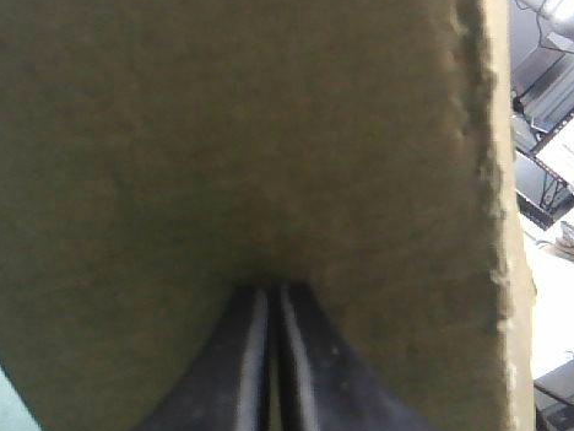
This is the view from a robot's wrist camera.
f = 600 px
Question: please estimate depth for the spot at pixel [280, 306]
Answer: I'd estimate 10.8 centimetres.

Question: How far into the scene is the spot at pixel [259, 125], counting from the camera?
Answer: Approximately 10.1 centimetres.

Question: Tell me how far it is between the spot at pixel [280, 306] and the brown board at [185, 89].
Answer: Looks like 4.1 centimetres.

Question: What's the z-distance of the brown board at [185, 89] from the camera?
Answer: The camera is 9.8 centimetres from the brown board at [185, 89].

